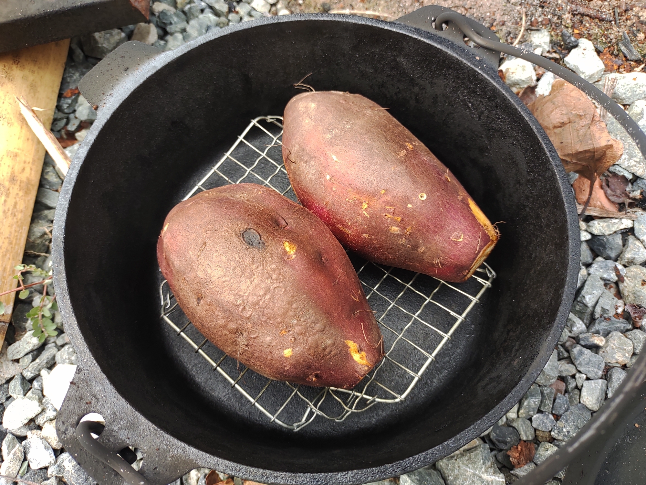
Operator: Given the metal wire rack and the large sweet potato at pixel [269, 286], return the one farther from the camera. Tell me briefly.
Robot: The metal wire rack, it's more distant.
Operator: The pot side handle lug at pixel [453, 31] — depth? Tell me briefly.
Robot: Roughly 31.0 cm.
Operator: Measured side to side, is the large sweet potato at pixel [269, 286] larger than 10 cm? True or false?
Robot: False.
